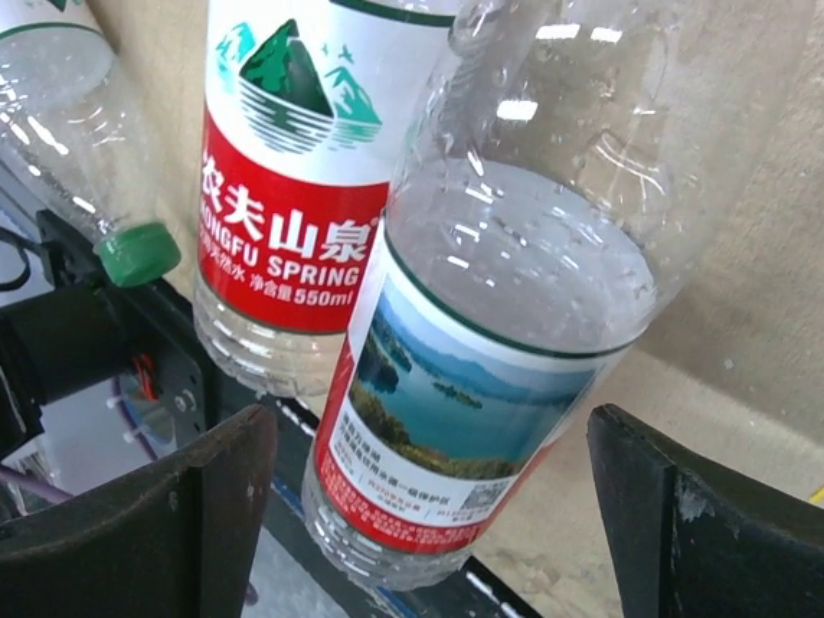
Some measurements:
(1) Is the bottle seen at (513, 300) positioned on the right or on the left of the green cap seen at (140, 252), as seen in the image?
Solution: right
(2) versus the green cap seen at (140, 252), is the bottle farther or closer in camera depth?
Solution: closer
(3) With the gripper fingers opening to 2.9 inches, is the green cap seen at (140, 252) too wide to fit between them? Answer yes or no.
Solution: No
